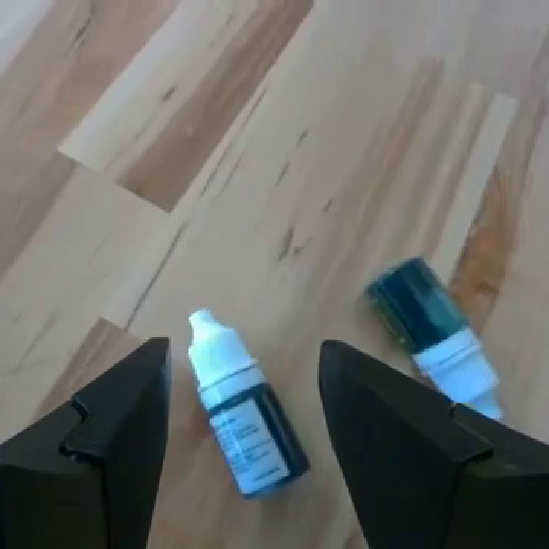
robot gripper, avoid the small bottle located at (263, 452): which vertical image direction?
up

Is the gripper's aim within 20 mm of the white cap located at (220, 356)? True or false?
True.

